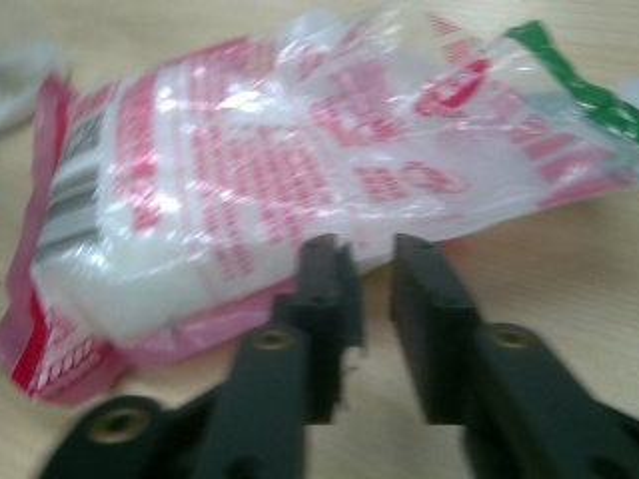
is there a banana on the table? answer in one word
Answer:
no
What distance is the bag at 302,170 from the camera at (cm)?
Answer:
11.3
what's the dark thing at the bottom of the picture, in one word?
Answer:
gripper
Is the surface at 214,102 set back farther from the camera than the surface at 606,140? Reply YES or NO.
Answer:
YES
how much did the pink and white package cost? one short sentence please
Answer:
i can't tell its price from the photo.
